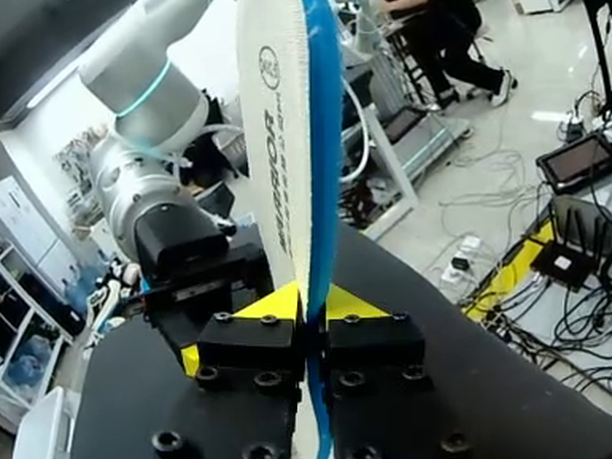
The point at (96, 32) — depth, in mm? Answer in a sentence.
It's roughly 3160 millimetres from the lens.

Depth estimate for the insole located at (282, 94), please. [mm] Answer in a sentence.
The camera is 87 millimetres from the insole located at (282, 94).

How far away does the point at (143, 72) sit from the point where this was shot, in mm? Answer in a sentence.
The point at (143, 72) sits about 318 millimetres away.

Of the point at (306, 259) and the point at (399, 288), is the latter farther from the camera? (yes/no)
yes

